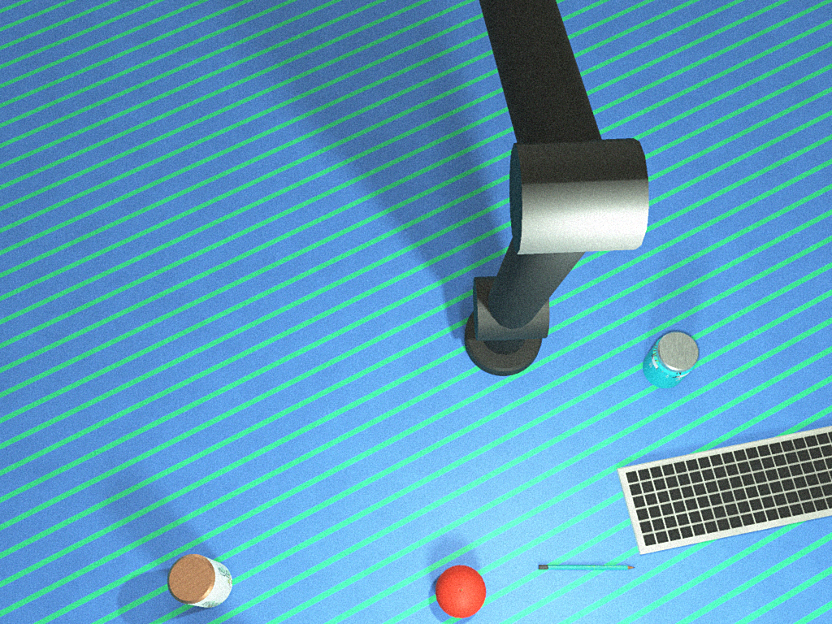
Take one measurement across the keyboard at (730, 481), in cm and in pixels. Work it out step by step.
Real size ≈ 12.9 cm
Endpoints: (723, 447), (741, 533)
Apparent size = √((741 − 723)² + (533 − 447)²) = 88 px
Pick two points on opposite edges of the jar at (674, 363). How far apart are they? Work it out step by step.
Real size ≈ 6.5 cm
Endpoints: (655, 344), (686, 375)
Apparent size = √((686 − 655)² + (375 − 344)²) = 44 px
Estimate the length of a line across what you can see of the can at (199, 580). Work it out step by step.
Real size ≈ 6.3 cm
Endpoints: (195, 604), (204, 557)
Apparent size = √((204 − 195)² + (604 − 557)²) = 48 px
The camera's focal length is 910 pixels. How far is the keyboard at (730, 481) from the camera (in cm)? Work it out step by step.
Depth = focal length × real size / apparent size = 910 × 12.9 / 88 = 133.4 cm
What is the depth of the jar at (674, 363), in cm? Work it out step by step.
Depth = focal length × real size / apparent size = 910 × 6.5 / 44 = 134.4 cm
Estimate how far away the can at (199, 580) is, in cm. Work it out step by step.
Depth = focal length × real size / apparent size = 910 × 6.3 / 48 = 119.4 cm
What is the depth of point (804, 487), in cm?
137.7
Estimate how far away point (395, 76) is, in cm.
165.5
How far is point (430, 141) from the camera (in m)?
1.607
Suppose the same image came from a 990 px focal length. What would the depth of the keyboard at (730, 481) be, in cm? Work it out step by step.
Depth = focal length × real size / apparent size = 990 × 12.9 / 88 = 145.1 cm
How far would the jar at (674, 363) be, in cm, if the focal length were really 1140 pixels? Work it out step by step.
Depth = focal length × real size / apparent size = 1140 × 6.5 / 44 = 168.4 cm
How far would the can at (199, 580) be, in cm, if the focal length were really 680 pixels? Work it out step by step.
Depth = focal length × real size / apparent size = 680 × 6.3 / 48 = 89.2 cm
